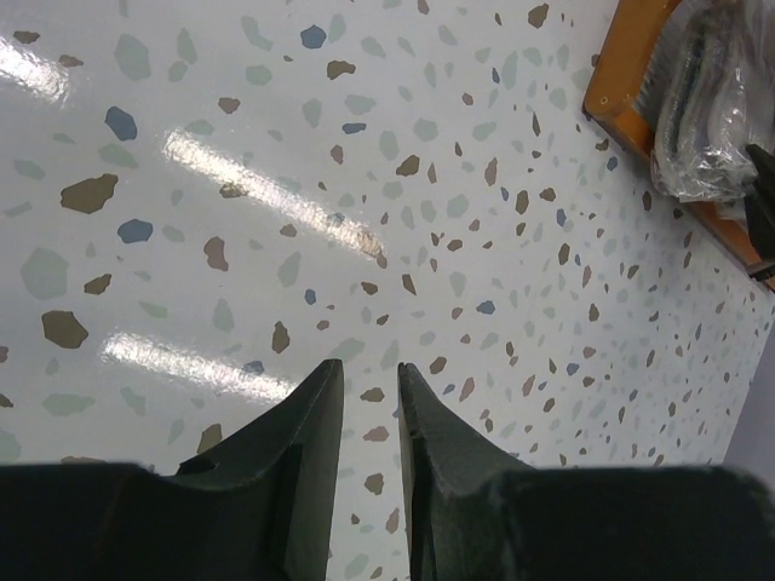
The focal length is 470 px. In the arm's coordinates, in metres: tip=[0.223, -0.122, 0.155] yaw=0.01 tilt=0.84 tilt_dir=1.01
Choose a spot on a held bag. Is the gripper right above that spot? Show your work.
Held bag: at (721, 97)
Going straight down, the gripper lands at: (245, 300)
Gap right in the image ~ 0.344 m
Gap up in the image ~ 0.141 m
Image right, in the arm's axes = (cos(yaw), sin(yaw)) = (cos(0.01), sin(0.01)) = (1.000, 0.010)
Image up, in the arm's axes = (-sin(yaw), cos(yaw)) = (-0.010, 1.000)
Move = gap right * image right + gap up * image up = 0.344 * (1.000, 0.010) + 0.141 * (-0.010, 1.000) = (0.343, 0.144) m
Target = tip + move = (0.223, -0.122) + (0.343, 0.144) = (0.566, 0.022) m
Length of the move = sqrt(0.343**2 + 0.144**2) = 0.372 m
Lined up (within 0.02 m)? 0.372 >= 0.02, so no
